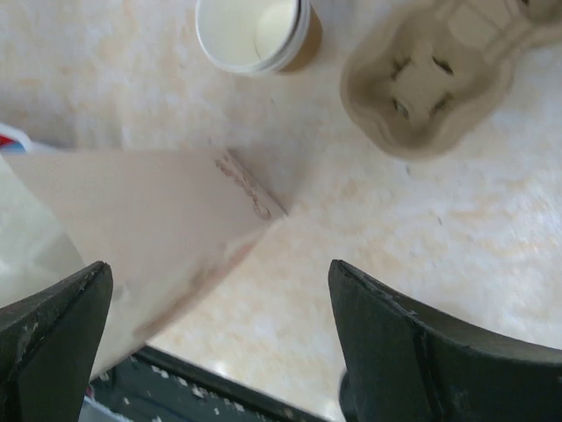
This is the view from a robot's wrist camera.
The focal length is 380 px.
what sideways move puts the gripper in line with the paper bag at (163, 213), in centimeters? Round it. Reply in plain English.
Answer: The left-right offset of the paper bag at (163, 213) with respect to the end effector is 5 cm to the left.
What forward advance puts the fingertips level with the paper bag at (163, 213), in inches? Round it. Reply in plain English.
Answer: Along the gripper's pointing direction, the paper bag at (163, 213) lies ahead of the fingertips by 4 in.
